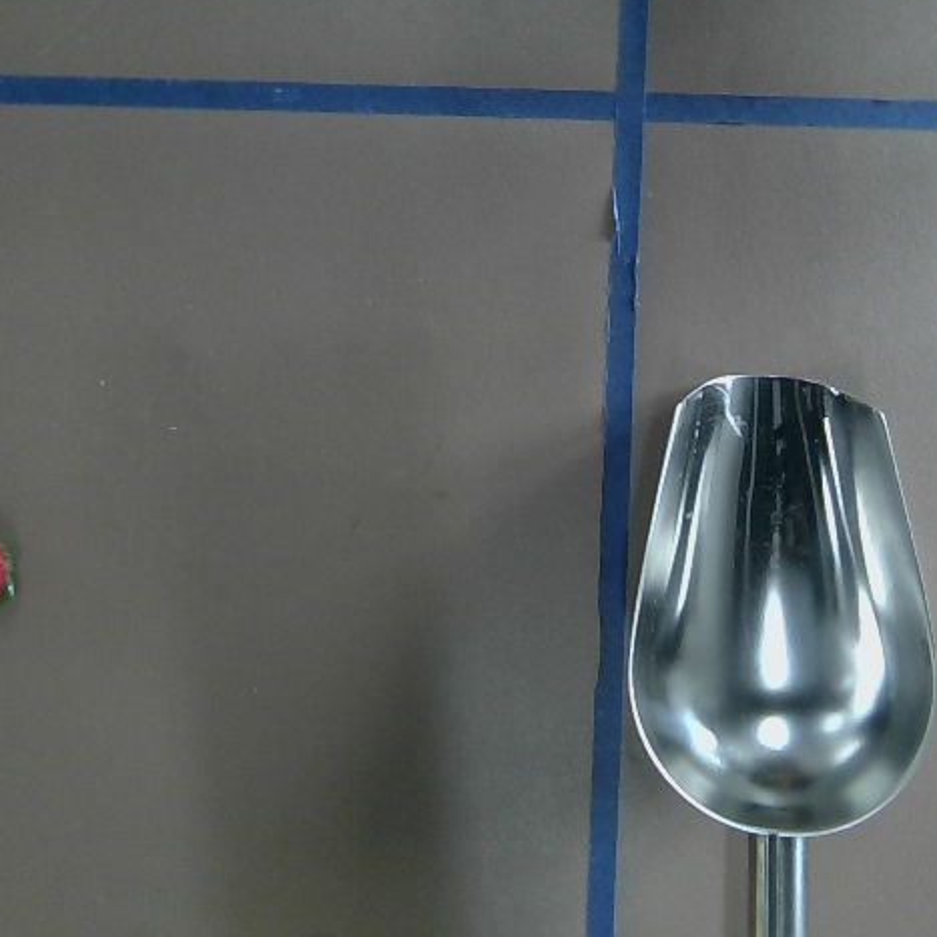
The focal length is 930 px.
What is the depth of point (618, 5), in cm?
32.2
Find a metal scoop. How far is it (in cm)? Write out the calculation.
Position in the image: (779, 681)
Endpoints: (631, 656), (931, 656)
Span in pixels = 931 − 631 = 300 px
True span ≈ 10.0 cm
Distance = focal length × true span ÷ span in pixels = 930 × 10.0 ÷ 300 = 31.0 cm
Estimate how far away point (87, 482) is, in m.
0.329
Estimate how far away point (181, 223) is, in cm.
32.5
